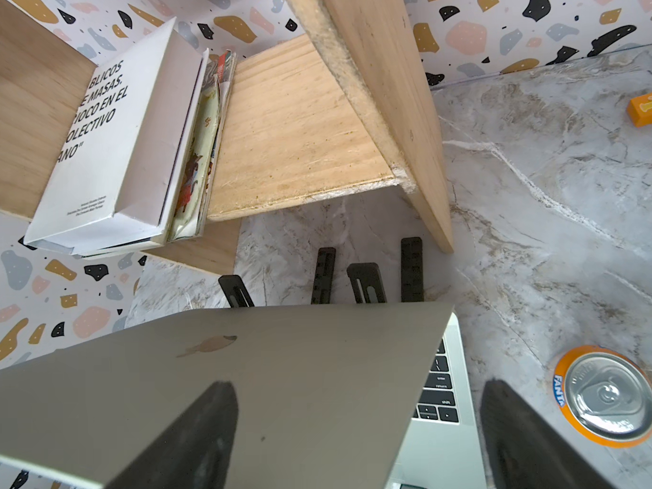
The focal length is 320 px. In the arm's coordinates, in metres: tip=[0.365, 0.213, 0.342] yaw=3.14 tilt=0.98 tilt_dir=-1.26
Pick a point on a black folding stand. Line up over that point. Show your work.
Black folding stand: at (323, 276)
Where the gripper would land: (409, 392)
Gap right in the image: about -0.206 m
Gap up in the image: about 0.135 m
Image right, in the arm's axes = (cos(yaw), sin(yaw)) = (cos(3.14), sin(3.14)) = (-1.000, 0.002)
Image up, in the arm's axes = (-sin(yaw), cos(yaw)) = (-0.002, -1.000)
Move = gap right * image right + gap up * image up = -0.206 * (-1.000, 0.002) + 0.135 * (-0.002, -1.000) = (0.206, -0.135) m
New position = tip + move = (0.365, 0.213) + (0.206, -0.135) = (0.571, 0.078) m
Distance to move = sqrt(0.206^2 + (-0.135)^2) = 0.246 m
Already lined up (within 0.02 m)? 0.246 >= 0.02, so no
